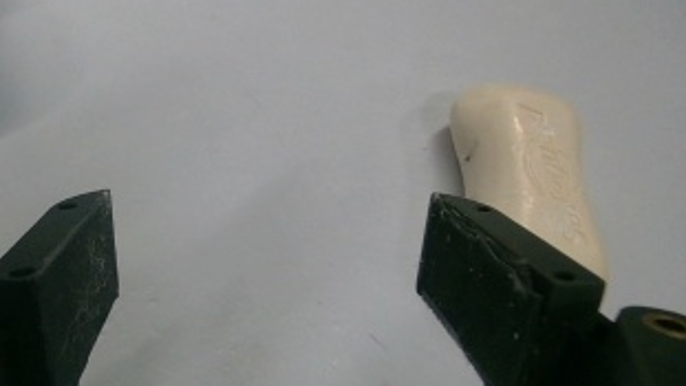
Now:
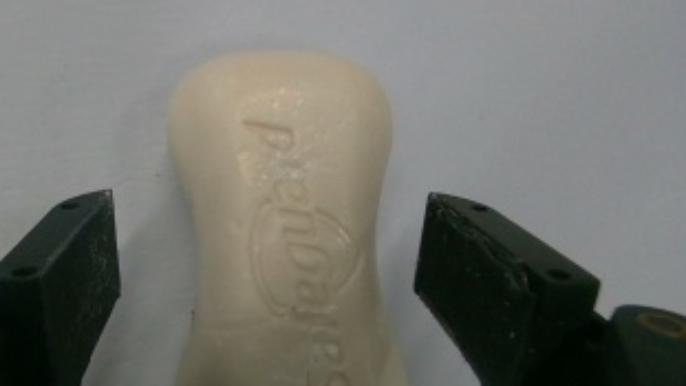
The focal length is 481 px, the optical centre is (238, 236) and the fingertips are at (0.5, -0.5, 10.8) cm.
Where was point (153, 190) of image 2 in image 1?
[421, 156]
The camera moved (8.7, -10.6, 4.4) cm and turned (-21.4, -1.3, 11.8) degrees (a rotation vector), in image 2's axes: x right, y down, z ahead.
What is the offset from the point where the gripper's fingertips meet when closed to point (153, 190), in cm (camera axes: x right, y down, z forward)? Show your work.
Match in image 1: (421, 156)
Lens distortion: small
Corrected for the turn = (421, 156) rotated by (21.4, 1.3, -11.8) degrees = (421, -99)
Parallax in y = -99 - 190 = -289 px
Pixels from centre = -99 - 236 = -335 px
Depth = (focal length * move down - pixels from centre * move ahead) / parallax = (481 * (-10.6) - (-335) * 4.4) / (-289) = (-5098.6 - (-1474)) / (-289) = -3624.6 / (-289) = 12.5 cm
Right of the camera = (x - centre x) * depth / focal length = (153 - 238) * 12.5 / 481 = -2.2 cm
Down from the camera = (y - centre y) * depth / focal length = (190 - 236) * 12.5 / 481 = -1.2 cm
From the fingertips = (right, down, depth) - fingertips = (-2.2, -1.2, 12.5) - (0.5, -0.5, 10.8) = (-2.7, -0.7, 1.7) cm
Between the fingers? no
